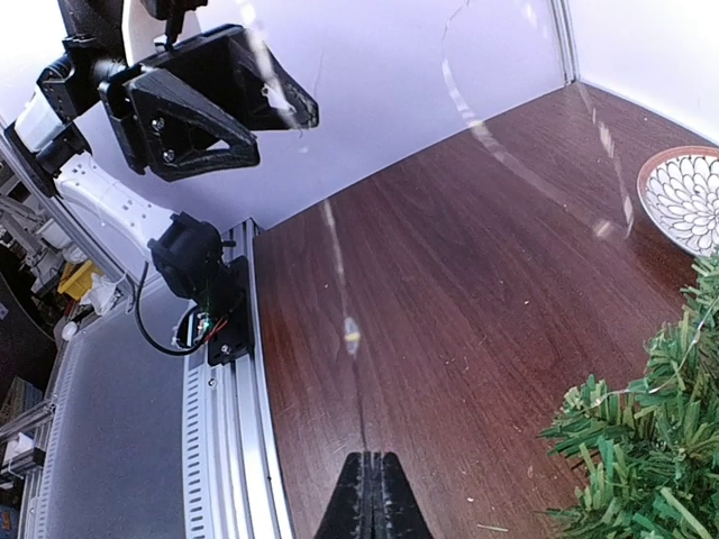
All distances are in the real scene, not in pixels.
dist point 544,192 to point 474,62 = 0.325 m
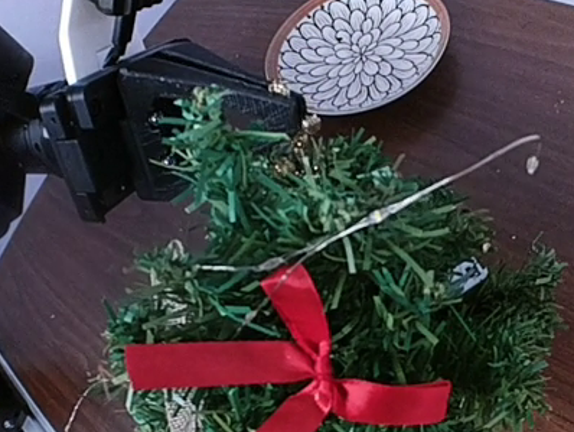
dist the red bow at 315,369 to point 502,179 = 0.326 m
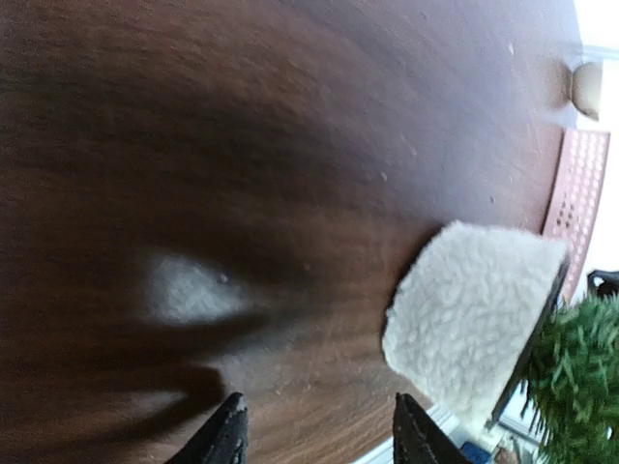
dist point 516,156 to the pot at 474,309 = 0.186 m
